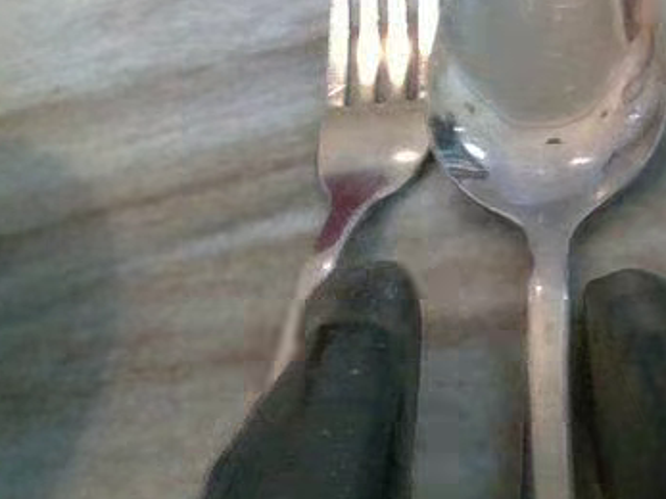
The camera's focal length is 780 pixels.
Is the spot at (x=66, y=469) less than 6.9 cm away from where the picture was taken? No.
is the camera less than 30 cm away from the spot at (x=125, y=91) Yes.
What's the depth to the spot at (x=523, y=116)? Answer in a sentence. The range from the camera to the spot at (x=523, y=116) is 12.4 cm.
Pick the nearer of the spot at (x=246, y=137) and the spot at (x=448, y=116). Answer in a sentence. Comparing the spot at (x=246, y=137) and the spot at (x=448, y=116), the smaller distance from the camera belongs to the spot at (x=448, y=116).
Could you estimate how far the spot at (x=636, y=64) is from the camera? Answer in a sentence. The estimated depth of the spot at (x=636, y=64) from the camera is 12.1 cm.
